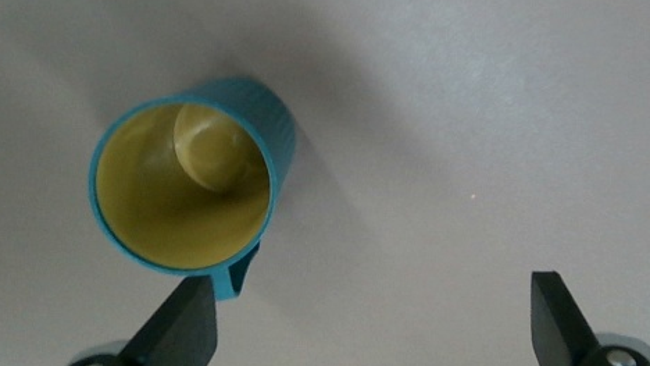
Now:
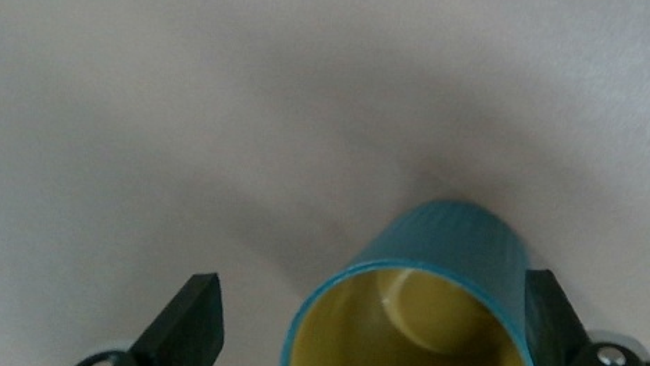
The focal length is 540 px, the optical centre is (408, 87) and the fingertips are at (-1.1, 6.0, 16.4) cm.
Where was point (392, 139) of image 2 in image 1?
[213, 22]
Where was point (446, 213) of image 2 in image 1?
[242, 85]
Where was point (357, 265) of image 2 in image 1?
[170, 96]
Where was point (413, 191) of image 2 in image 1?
[219, 67]
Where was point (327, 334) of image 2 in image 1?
[127, 152]
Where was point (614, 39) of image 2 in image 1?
out of view
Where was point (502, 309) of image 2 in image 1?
[270, 154]
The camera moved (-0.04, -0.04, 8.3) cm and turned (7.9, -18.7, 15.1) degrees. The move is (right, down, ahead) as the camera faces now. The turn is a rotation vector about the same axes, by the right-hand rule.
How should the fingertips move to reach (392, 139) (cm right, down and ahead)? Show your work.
Same point in image 1: (213, 22)
Lens distortion: small
Without the rotation = (213, 22) rotated by (-7.9, 18.7, -15.1) degrees = (396, 126)
Parallax in y = 126 - 139 = -13 px
Pixels from centre = 126 - 87 = 39 px
Depth = (focal length * move down - pixels from centre * move ahead) / parallax = (540 * (-0.04) - 39 * 8.3) / (-13) = (-21.6 - 323.7) / (-13) = -345.3 / (-13) = 26.6 cm
Right of the camera = (x - centre x) * depth / focal length = (392 - 408) * 26.6 / 540 = -0.8 cm
Down from the camera = (y - centre y) * depth / focal length = (139 - 87) * 26.6 / 540 = 2.6 cm
From the fingertips = (right, down, depth) - fingertips = (-0.8, 2.6, 26.6) - (-1.1, 6.0, 16.4) = (0.3, -3.4, 10.2) cm
Would closing now pinch that exact spot? no
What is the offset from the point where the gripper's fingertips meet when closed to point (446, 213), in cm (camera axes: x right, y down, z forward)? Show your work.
Same point in image 1: (242, 85)
Lens distortion: small
Without the rotation = (242, 85) rotated by (-7.9, 18.7, -15.1) degrees = (435, 178)
Parallax in y = 178 - 213 = -35 px
Pixels from centre = 178 - 87 = 91 px
Depth = (focal length * move down - pixels from centre * move ahead) / parallax = (540 * (-0.04) - 91 * 8.3) / (-35) = (-21.6 - 755.3) / (-35) = -776.9 / (-35) = 22.2 cm
Right of the camera = (x - centre x) * depth / focal length = (446 - 408) * 22.2 / 540 = 1.6 cm
Down from the camera = (y - centre y) * depth / focal length = (213 - 87) * 22.2 / 540 = 5.2 cm
From the fingertips = (right, down, depth) - fingertips = (1.6, 5.2, 22.2) - (-1.1, 6.0, 16.4) = (2.7, -0.8, 5.8) cm
Would closing now pinch that exact spot? no
